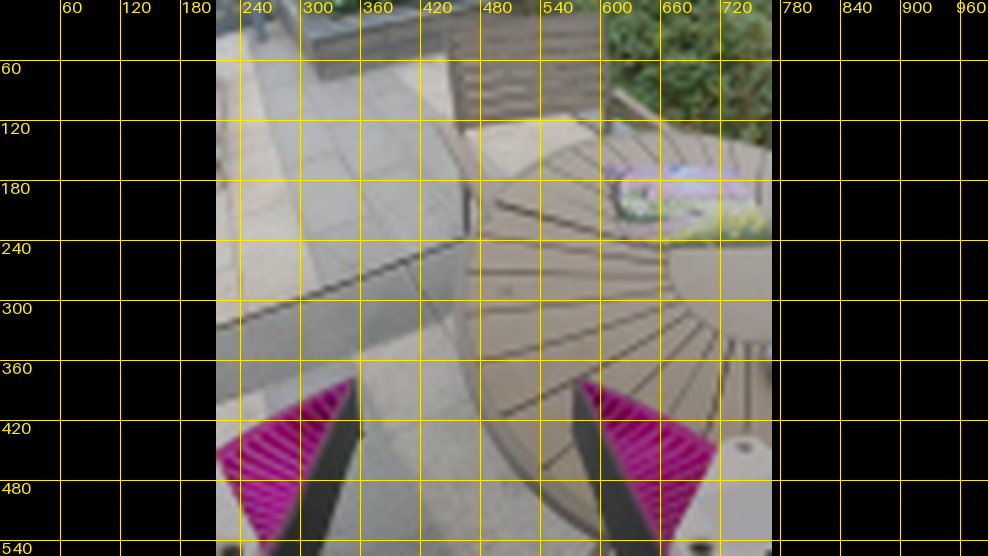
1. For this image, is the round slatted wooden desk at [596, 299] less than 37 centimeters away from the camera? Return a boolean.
False
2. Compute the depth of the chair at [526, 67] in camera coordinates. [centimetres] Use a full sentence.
The range from the camera to the chair at [526, 67] is 126.2 centimeters.
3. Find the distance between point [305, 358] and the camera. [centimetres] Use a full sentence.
From the lens, point [305, 358] is about 150.8 centimeters away.
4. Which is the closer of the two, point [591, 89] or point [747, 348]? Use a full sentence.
Checking point [591, 89] against point [747, 348], the one with less depth is point [747, 348].
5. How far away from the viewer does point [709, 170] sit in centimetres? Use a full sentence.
From the look of it, point [709, 170] is 83.5 centimeters from the camera.
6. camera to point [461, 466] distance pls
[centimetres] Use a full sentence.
The camera sees point [461, 466] at a depth of 130.2 centimeters.
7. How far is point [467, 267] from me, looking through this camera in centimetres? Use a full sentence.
The range from the camera to point [467, 267] is 66.3 centimeters.
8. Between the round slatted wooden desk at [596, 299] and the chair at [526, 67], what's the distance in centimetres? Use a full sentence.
The vector from the round slatted wooden desk at [596, 299] to the chair at [526, 67] has a length of 90.0 centimeters.
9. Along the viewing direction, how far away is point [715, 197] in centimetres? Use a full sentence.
The estimated depth of point [715, 197] from the camera is 77.2 centimeters.
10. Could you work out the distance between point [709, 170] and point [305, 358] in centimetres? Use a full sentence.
The direct distance between point [709, 170] and point [305, 358] works out to 134.5 centimeters.
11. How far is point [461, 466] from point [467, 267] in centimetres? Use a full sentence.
The 3D distance between point [461, 466] and point [467, 267] comes to 85.8 centimeters.
